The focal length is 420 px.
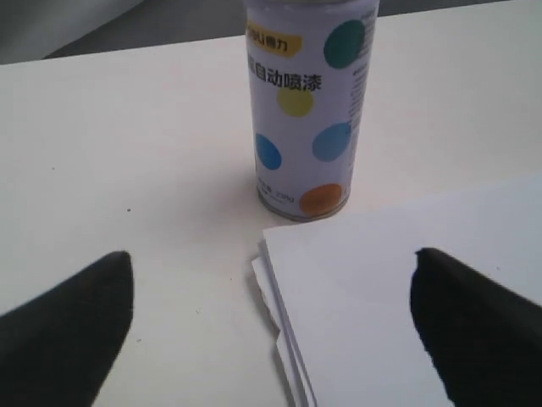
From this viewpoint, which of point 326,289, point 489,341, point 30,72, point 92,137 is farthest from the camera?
point 30,72

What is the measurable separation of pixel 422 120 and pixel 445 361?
0.824 feet

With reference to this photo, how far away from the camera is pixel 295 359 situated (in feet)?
0.629

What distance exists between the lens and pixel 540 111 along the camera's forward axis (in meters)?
0.316

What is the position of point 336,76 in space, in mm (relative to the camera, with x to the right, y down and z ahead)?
(29, -47, 183)

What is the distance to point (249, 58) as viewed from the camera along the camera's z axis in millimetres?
195

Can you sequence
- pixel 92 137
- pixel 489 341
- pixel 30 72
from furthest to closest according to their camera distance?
1. pixel 30 72
2. pixel 92 137
3. pixel 489 341

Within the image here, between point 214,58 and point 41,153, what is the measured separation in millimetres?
177

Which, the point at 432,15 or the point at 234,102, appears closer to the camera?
the point at 234,102

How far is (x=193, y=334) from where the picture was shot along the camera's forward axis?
8.06 inches

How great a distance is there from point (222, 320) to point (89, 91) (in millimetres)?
255

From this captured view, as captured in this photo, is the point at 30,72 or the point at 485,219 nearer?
the point at 485,219

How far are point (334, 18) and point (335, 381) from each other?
15.2 cm

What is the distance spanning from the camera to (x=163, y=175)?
0.286 meters

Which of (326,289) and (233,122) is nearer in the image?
(326,289)

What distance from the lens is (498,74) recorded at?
0.356 m

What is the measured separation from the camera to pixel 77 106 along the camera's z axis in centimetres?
35.1

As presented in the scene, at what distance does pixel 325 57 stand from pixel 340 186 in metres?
0.086

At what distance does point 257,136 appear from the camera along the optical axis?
8.82 inches

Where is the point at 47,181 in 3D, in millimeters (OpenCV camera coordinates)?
(-151, -2, 287)

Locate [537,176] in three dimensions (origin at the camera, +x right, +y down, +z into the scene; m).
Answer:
(0.170, -0.005, 0.267)

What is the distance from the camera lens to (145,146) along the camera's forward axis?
0.309 m
